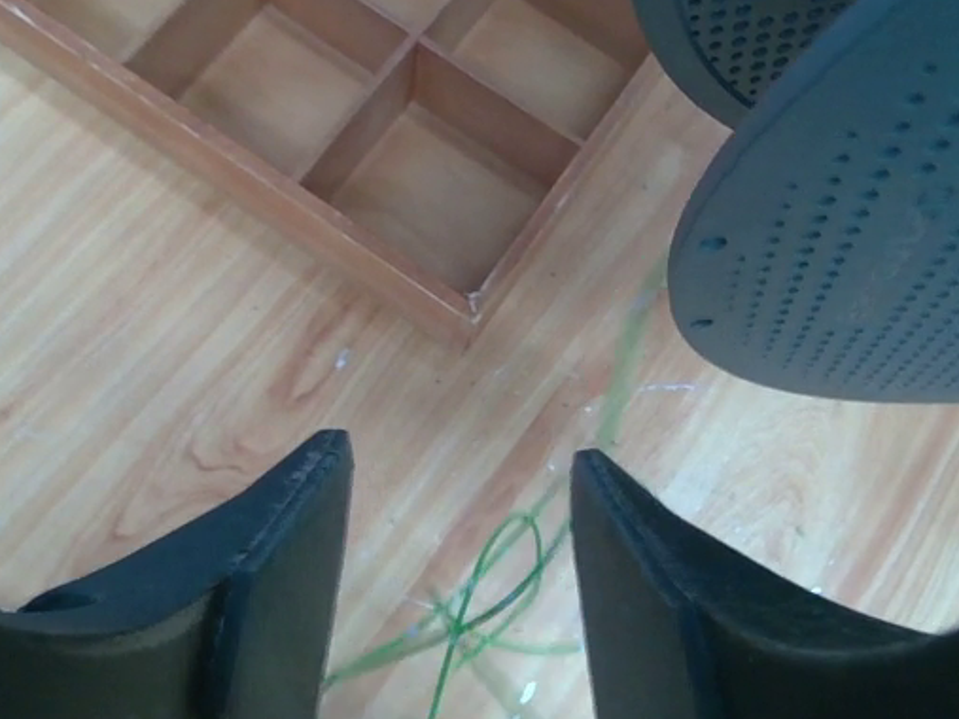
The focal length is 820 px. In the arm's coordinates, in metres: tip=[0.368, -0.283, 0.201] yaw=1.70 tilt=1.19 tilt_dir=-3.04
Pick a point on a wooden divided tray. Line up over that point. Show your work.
Wooden divided tray: at (373, 52)
Going straight down, the gripper lands at: (430, 549)
Offset right in the picture ~ -0.031 m
Offset up in the picture ~ 0.211 m
Picture right, in the arm's axes = (cos(yaw), sin(yaw)) = (cos(1.70), sin(1.70)) = (-0.129, 0.992)
Picture up, in the arm's axes = (-sin(yaw), cos(yaw)) = (-0.992, -0.129)
Move = offset right * picture right + offset up * picture up = -0.031 * (-0.129, 0.992) + 0.211 * (-0.992, -0.129) = (-0.205, -0.058) m
Target = tip + move = (0.368, -0.283) + (-0.205, -0.058) = (0.163, -0.341) m
Length of the move = sqrt((-0.205)**2 + (-0.058)**2) = 0.213 m
Lined up to begin with (within 0.02 m)? 0.213 >= 0.02, so no
